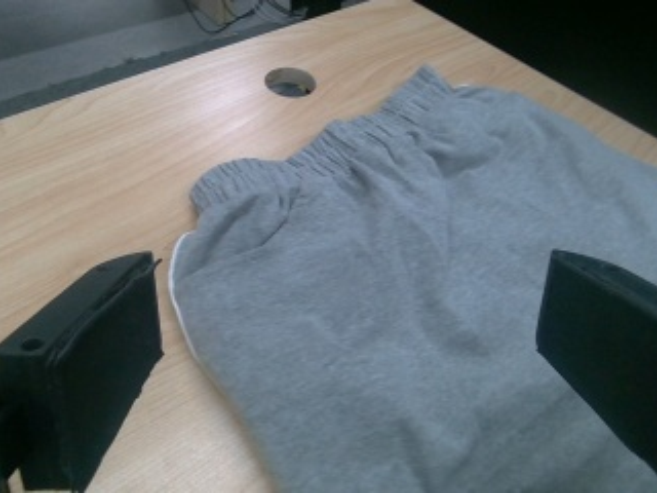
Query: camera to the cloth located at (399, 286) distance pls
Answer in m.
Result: Its depth is about 0.269 metres.
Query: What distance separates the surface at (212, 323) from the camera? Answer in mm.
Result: The surface at (212, 323) sits about 246 millimetres away.
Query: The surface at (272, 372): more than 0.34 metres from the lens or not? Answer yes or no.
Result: No.
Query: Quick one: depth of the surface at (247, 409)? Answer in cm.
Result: I'd estimate 22.9 centimetres.
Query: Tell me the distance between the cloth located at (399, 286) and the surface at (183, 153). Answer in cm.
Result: Estimated: 20.1 centimetres.
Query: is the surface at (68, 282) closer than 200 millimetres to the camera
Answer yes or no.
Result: No.
